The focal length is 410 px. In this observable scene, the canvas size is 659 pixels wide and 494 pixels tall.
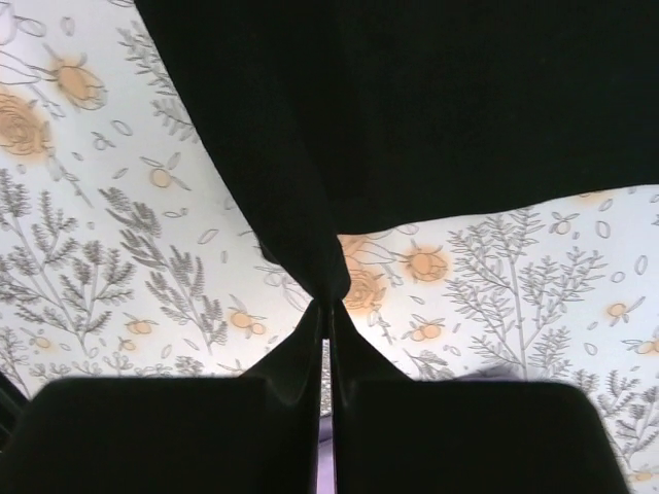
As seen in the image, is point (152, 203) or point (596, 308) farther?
point (596, 308)

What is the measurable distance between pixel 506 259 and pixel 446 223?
0.038 metres

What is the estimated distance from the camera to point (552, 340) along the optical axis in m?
0.226

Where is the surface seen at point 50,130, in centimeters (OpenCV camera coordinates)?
(-12.1, -5.3, 17.4)

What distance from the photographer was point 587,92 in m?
0.153

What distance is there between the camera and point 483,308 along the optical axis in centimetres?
21.6

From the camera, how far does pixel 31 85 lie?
16.4 centimetres

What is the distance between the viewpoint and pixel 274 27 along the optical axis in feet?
0.432

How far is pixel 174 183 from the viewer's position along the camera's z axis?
0.185 m

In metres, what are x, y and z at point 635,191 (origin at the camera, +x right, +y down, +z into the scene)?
(0.135, -0.026, 0.176)

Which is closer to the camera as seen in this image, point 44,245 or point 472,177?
point 472,177

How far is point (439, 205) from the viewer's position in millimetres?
180

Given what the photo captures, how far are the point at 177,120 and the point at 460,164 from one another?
0.118 meters

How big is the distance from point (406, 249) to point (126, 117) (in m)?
0.138

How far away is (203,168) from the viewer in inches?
7.10

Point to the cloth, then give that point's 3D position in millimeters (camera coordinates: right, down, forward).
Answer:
(412, 113), at (30, -50, 148)

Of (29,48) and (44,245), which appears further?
(44,245)

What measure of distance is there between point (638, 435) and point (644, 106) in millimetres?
228
